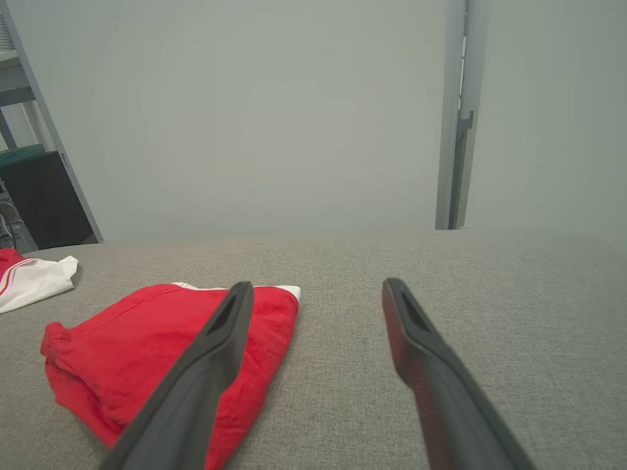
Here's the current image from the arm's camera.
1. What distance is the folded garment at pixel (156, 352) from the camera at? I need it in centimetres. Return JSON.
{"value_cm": 20.1}
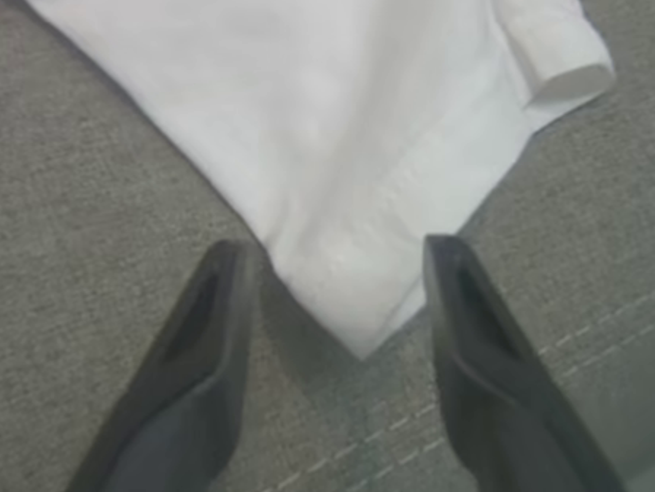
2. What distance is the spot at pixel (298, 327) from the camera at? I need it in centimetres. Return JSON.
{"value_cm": 13.9}
